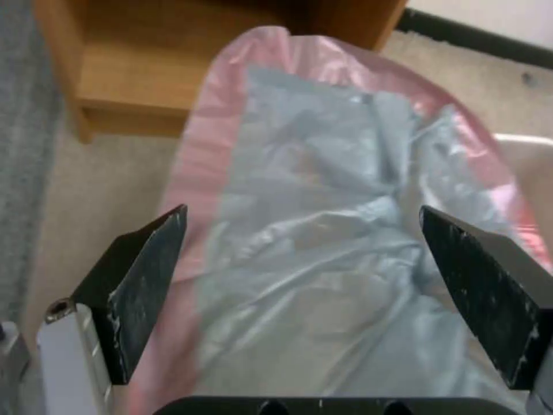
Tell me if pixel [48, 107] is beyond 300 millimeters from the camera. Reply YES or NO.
YES
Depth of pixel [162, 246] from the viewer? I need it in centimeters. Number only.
10.1
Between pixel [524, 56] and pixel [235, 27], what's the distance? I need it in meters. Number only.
1.102
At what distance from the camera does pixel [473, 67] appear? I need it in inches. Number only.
35.4
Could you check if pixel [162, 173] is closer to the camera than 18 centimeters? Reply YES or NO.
NO
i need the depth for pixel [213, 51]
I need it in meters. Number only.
0.453
